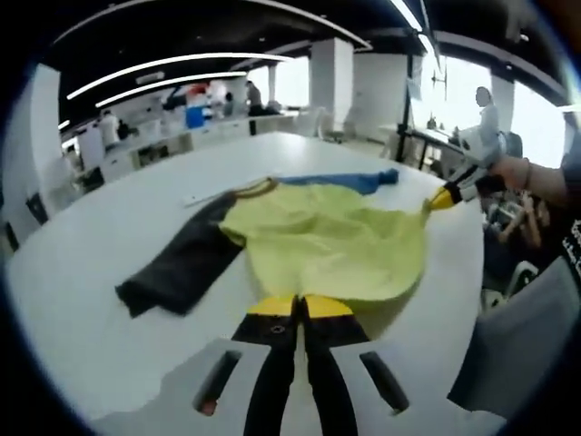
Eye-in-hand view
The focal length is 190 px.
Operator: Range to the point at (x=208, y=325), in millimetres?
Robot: Roughly 177 millimetres
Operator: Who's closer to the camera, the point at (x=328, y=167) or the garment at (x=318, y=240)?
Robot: The garment at (x=318, y=240)
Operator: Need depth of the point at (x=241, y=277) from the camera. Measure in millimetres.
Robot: Roughly 243 millimetres
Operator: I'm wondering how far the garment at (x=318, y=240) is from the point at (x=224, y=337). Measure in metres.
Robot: Roughly 0.181 metres
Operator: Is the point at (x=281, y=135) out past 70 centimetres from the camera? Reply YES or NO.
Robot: YES
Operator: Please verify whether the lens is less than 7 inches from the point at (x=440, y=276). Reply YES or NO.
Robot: NO
